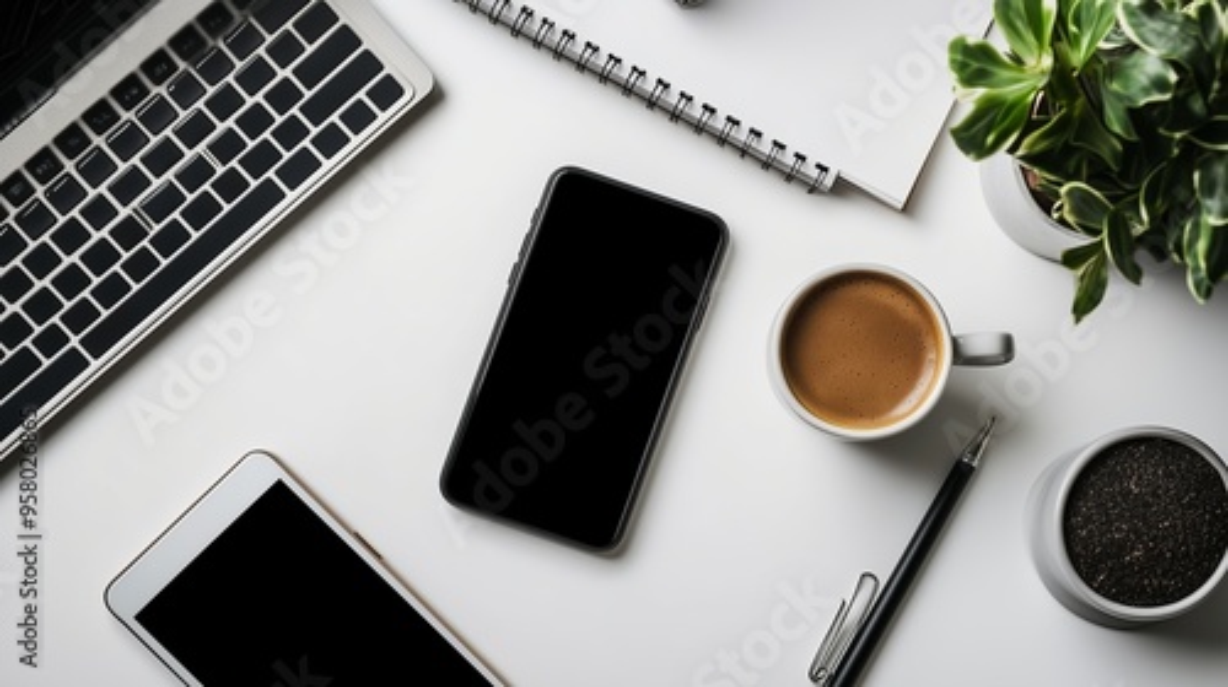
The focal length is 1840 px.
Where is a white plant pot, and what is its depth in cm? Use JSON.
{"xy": [1022, 212], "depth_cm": 76.1}
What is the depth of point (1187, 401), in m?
0.792
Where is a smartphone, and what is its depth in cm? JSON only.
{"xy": [583, 359], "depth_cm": 79.2}
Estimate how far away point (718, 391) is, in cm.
79.6
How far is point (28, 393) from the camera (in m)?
0.779
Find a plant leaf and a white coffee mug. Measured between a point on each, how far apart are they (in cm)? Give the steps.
Plant leaf: pixel (990, 69), depth ≈ 66.5 cm
White coffee mug: pixel (868, 352), depth ≈ 76.9 cm
Offset across the image ≈ 10.7 cm
Depth offset = 76.9 − 66.5 = 10.4 cm
Total distance = √(offset across the image² + depth offset²) = √(10.7² + 10.4²) = 14.9 cm
